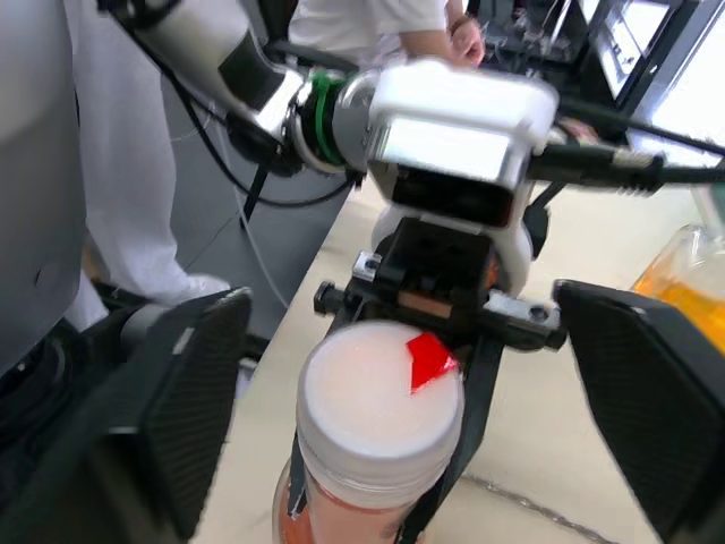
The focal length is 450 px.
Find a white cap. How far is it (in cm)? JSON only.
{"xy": [378, 442], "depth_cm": 9.2}
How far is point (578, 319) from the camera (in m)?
0.093
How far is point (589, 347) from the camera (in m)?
0.089
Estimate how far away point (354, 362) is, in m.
0.105
